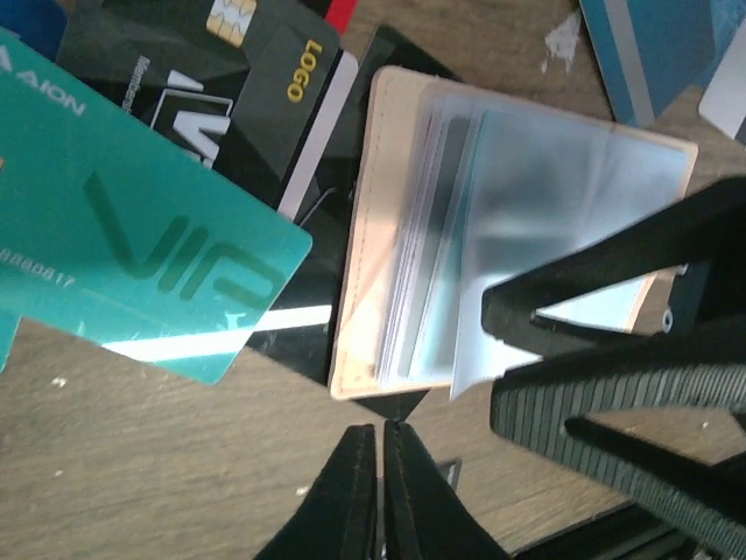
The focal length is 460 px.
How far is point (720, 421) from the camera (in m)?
0.327
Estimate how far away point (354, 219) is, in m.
0.135
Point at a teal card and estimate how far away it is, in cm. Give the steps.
Position in the image: (135, 251)
Endpoints: (36, 319), (158, 135)
Size in pixels = sqrt((158 - 36)**2 + (319 - 135)**2) = 221 px
Real size ~ 5.4 cm
Depth = focal length * real size / size in pixels = 460 * 5.4 / 221 = 11.2 cm
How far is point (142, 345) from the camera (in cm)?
12.3
